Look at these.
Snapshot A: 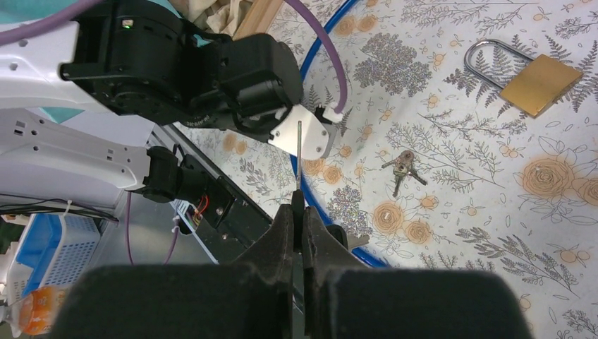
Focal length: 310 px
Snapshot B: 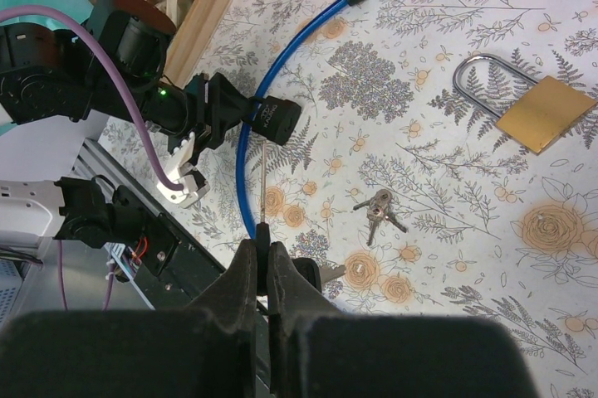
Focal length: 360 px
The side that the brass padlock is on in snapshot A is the right.
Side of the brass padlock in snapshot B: right.
